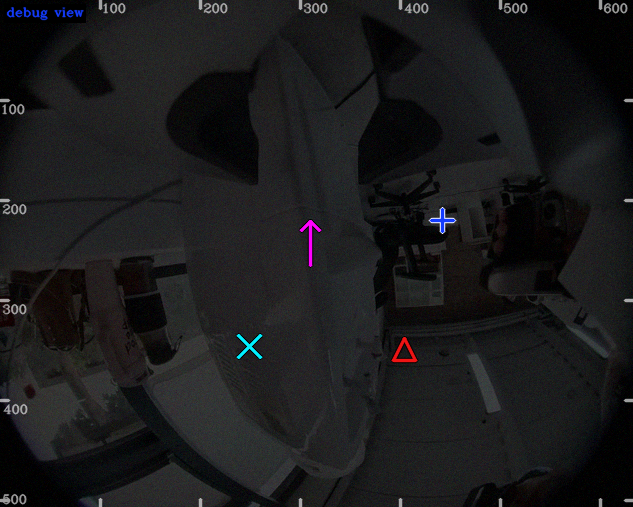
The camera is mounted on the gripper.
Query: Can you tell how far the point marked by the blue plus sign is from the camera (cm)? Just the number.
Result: 242
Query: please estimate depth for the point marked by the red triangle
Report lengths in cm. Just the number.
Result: 269
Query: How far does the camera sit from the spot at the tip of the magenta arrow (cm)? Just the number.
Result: 11
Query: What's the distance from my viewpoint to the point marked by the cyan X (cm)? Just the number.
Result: 16
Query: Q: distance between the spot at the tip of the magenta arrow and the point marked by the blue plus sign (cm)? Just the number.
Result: 357
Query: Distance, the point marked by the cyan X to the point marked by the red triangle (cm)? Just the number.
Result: 381
